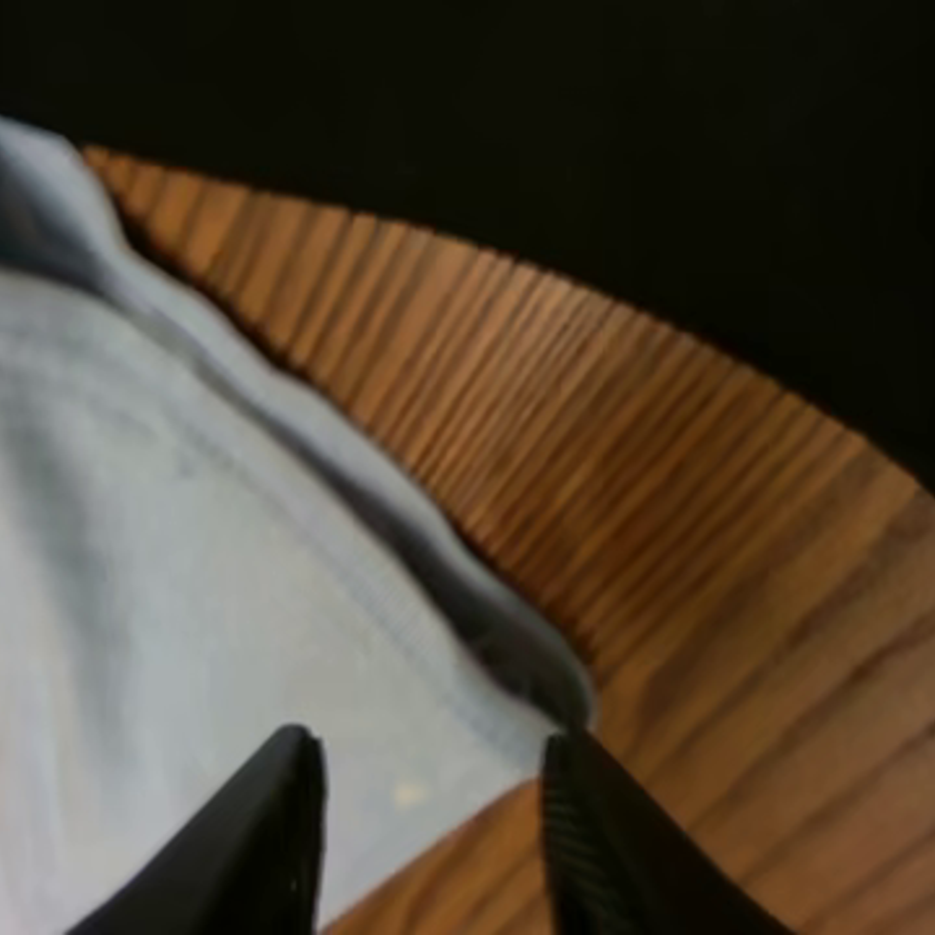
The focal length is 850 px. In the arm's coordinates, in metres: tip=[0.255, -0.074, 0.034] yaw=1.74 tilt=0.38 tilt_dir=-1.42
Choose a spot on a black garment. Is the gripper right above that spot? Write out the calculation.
Black garment: at (923, 193)
Where the gripper would land: (534, 579)
Offset right in the picture ≈ 0.041 m
Offset up in the picture ≈ 0.061 m
Picture right, in the arm's axes = (cos(yaw), sin(yaw)) = (cos(1.74), sin(1.74)) = (-0.168, 0.986)
Picture up, in the arm's axes = (-sin(yaw), cos(yaw)) = (-0.986, -0.168)
Move = offset right * picture right + offset up * picture up = 0.041 * (-0.168, 0.986) + 0.061 * (-0.986, -0.168) = (-0.067, 0.030) m
New position = tip + move = (0.255, -0.074) + (-0.067, 0.030) = (0.188, -0.044) m
Distance to move = sqrt((-0.067)^2 + 0.030^2) = 0.073 m
Lined up (within 0.02 m)? 0.073 >= 0.02, so no
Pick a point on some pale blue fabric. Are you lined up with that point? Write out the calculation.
Pale blue fabric: at (16, 554)
Where the gripper would land: (534, 579)
Offset right in the picture ≈ -0.116 m
Offset up in the picture ≈ -0.023 m (measured parallel to the ground, though from here the point appears above the landing spot)
Picture right, in the arm's axes = (cos(yaw), sin(yaw)) = (cos(1.74), sin(1.74)) = (-0.168, 0.986)
Picture up, in the arm's axes = (-sin(yaw), cos(yaw)) = (-0.986, -0.168)
Move = offset right * picture right + offset up * picture up = -0.116 * (-0.168, 0.986) + (-0.023) * (-0.986, -0.168) = (0.042, -0.111) m
New position = tip + move = (0.255, -0.074) + (0.042, -0.111) = (0.297, -0.185) m
Distance to move = sqrt(0.042^2 + (-0.111)^2) = 0.119 m
Lined up (within 0.02 m)? 0.119 >= 0.02, so no
